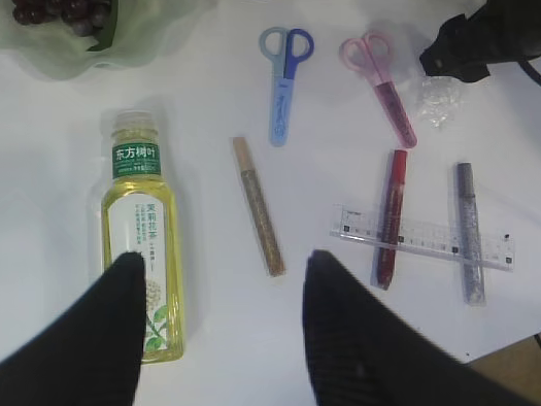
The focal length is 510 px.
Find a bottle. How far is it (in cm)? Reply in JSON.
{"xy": [139, 215], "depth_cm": 39.6}
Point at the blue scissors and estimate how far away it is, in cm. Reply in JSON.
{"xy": [285, 62], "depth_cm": 49.5}
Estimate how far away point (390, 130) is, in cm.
49.3
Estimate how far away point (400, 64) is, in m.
0.510
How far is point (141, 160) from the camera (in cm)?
41.9
